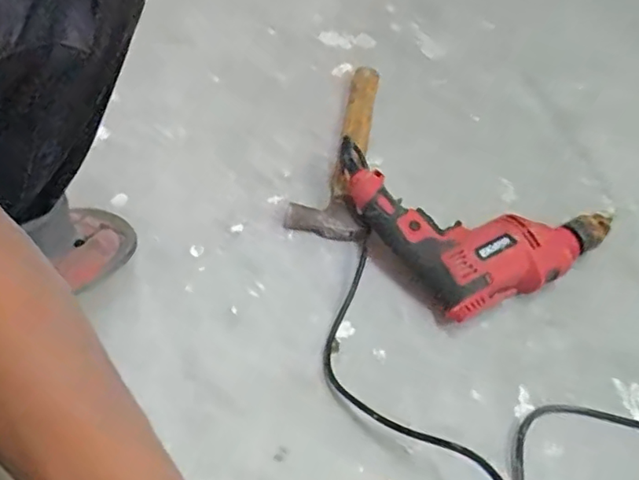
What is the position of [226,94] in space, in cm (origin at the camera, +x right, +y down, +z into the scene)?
(-12.7, -19.8, 77.0)

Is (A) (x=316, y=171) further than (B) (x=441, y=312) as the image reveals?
Yes

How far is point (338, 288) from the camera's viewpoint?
0.602 meters

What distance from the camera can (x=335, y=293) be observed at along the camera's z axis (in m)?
0.600

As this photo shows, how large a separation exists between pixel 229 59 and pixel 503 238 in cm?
45.5

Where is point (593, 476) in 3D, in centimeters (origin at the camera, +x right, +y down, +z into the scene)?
(25.4, 21.9, 53.7)

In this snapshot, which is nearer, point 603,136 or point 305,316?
point 305,316

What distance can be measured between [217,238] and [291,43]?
340 millimetres

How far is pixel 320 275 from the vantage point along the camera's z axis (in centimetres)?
61.6

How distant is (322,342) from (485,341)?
0.558 feet

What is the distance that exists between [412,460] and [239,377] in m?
0.184

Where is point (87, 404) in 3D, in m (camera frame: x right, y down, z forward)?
(-0.104, 0.074, 0.255)

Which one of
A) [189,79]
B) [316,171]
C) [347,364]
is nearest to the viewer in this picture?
[347,364]

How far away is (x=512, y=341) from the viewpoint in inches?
23.70

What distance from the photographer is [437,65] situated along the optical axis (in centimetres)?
81.7

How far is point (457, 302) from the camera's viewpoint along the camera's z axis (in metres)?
0.586

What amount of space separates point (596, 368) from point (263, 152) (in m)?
0.450

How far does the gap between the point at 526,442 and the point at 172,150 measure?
51.6cm

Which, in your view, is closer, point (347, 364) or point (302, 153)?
point (347, 364)

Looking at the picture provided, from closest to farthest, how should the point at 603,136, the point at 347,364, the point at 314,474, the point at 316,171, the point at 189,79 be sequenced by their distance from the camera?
the point at 314,474 → the point at 347,364 → the point at 316,171 → the point at 189,79 → the point at 603,136

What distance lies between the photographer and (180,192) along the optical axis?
678 mm

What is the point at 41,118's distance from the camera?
1.093 feet

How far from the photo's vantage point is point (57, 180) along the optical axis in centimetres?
41.3
